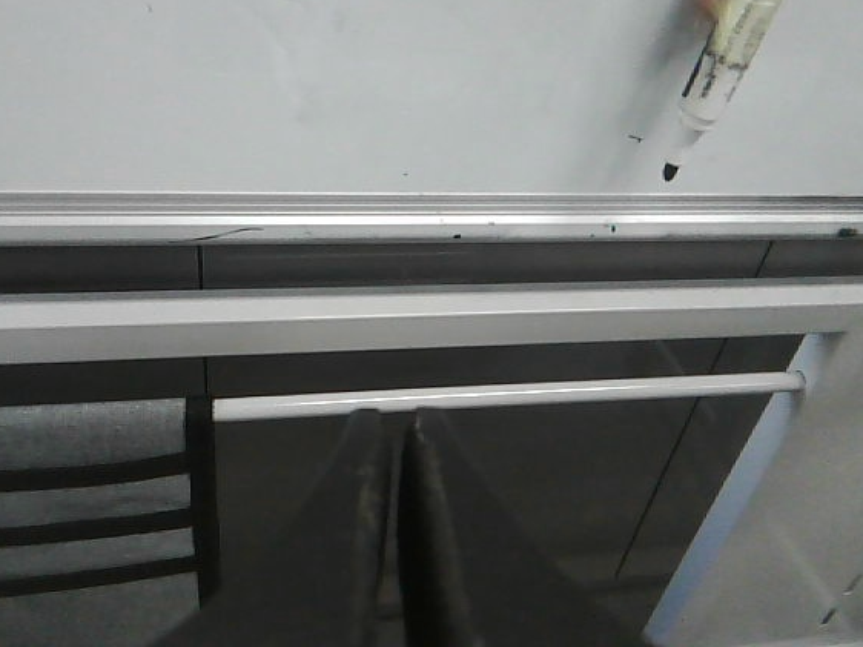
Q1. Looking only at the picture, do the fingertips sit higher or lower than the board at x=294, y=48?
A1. Lower

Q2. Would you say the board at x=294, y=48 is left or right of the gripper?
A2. Left

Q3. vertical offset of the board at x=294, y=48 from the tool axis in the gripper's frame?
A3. Up 4.7 cm

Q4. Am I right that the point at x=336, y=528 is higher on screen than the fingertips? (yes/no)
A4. No

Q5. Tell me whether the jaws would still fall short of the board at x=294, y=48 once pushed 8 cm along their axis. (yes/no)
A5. Yes

